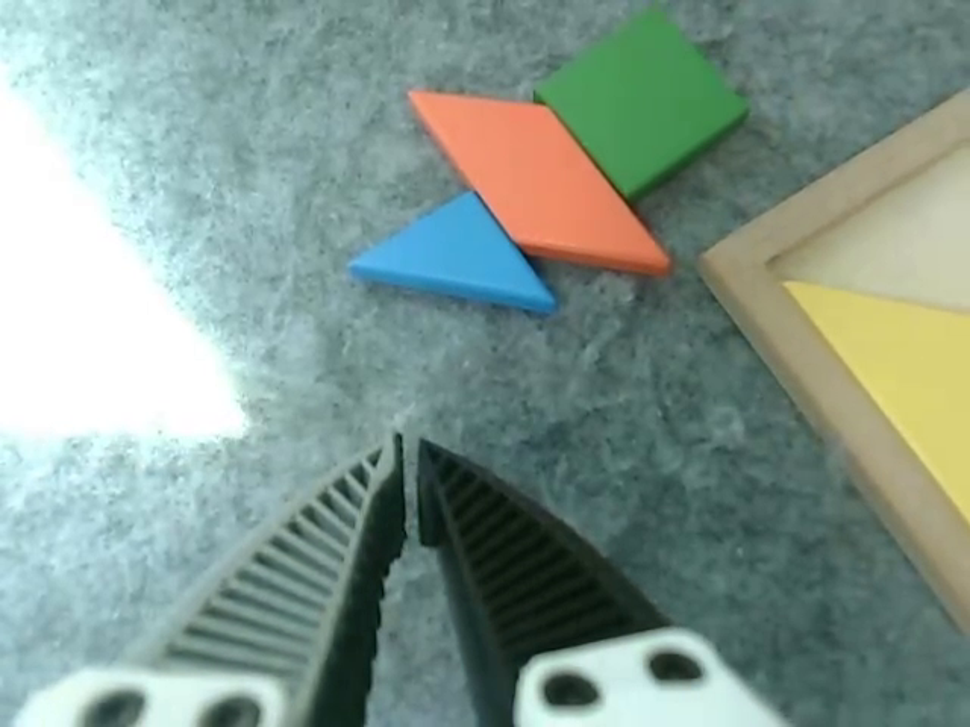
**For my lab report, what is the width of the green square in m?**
0.032 m

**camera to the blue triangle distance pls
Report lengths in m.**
Maybe 0.139 m.

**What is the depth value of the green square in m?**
0.144 m from the camera.

